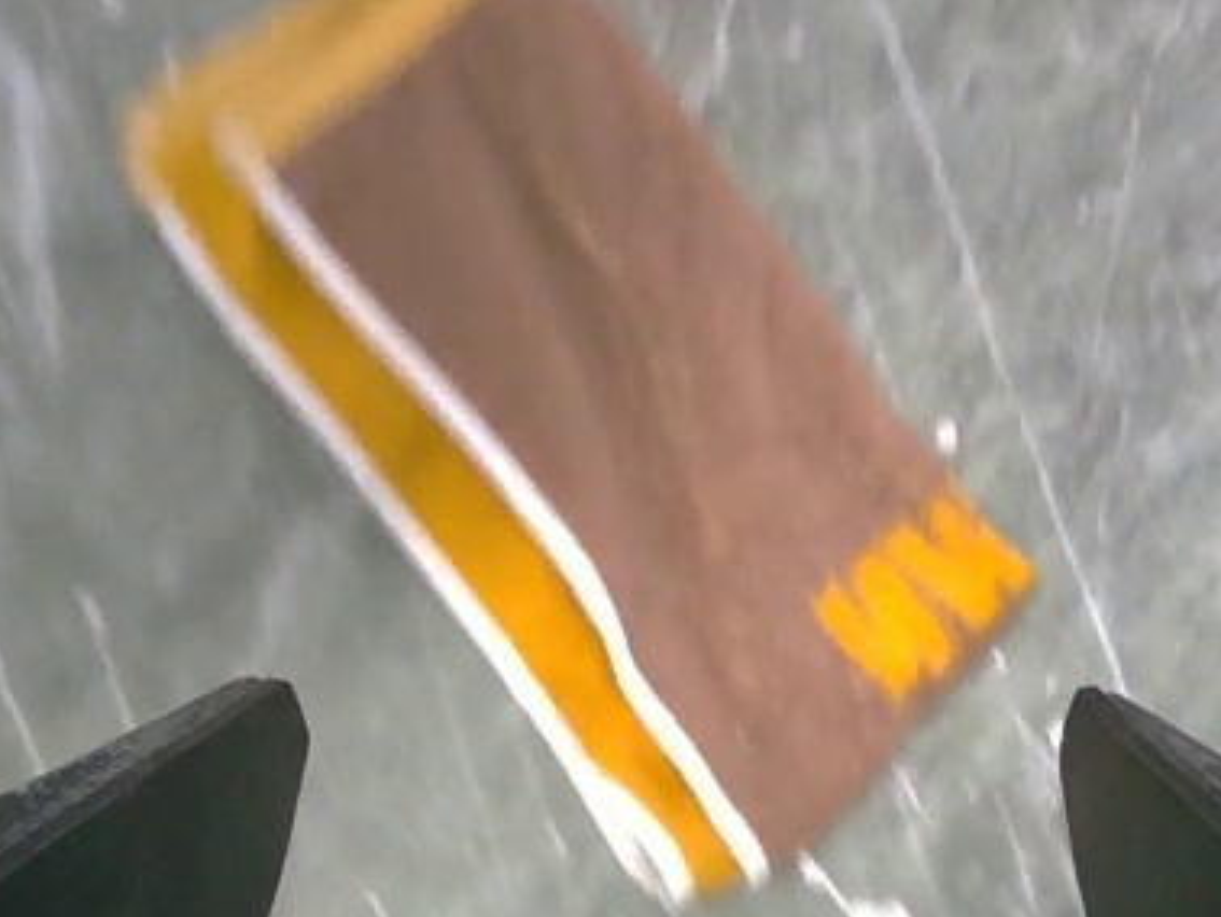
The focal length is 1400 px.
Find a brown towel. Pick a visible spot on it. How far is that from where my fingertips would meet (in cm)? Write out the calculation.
Where the fingertips would meet: pixel (675, 711), depth ≈ 14.9 cm
Brown towel: pixel (492, 272), depth ≈ 35.8 cm
Forward = object depth − fingertip depth = 35.8 − 14.9 = 20.9 cm
Right of the fingertips ≈ -5.6 cm
Down from the fingertips ≈ -8.8 cm
Total distance = √(forward² + right² + down²) = √(20.9² + (-5.6)² + (-8.8)²) = 23.4 cm
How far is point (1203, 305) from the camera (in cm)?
46.5
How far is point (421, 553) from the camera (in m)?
0.349
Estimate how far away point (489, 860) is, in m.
0.349
